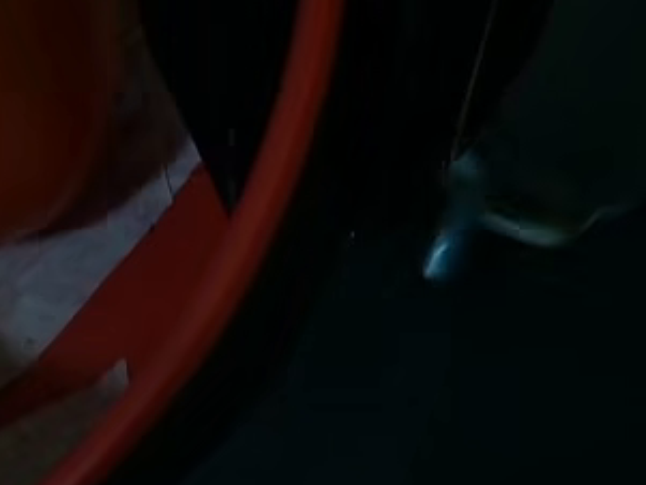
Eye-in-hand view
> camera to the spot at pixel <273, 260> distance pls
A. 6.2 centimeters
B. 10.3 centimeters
A. 6.2 centimeters
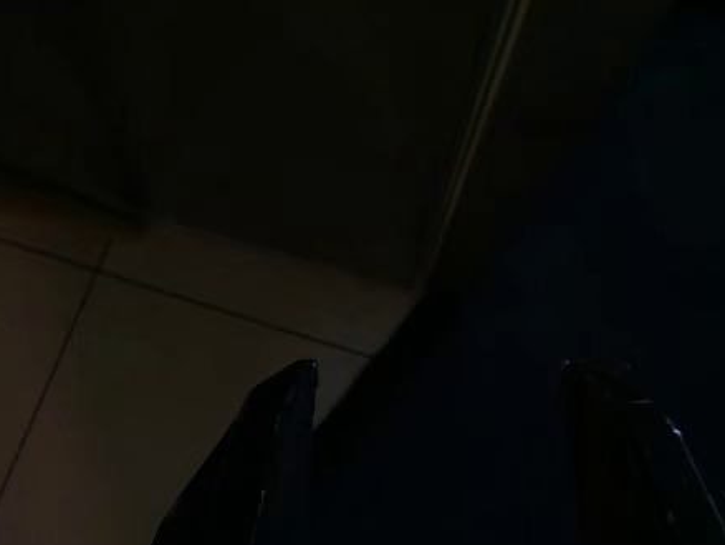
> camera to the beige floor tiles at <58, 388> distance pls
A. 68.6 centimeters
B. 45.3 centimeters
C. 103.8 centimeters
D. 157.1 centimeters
A. 68.6 centimeters
